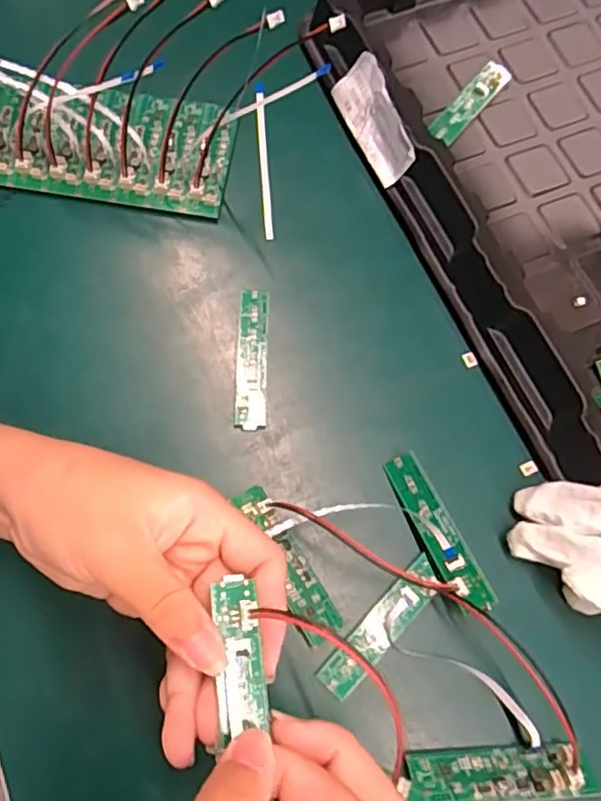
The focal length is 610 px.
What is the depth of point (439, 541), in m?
0.301
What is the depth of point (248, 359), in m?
0.346
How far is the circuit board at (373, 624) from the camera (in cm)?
30.3
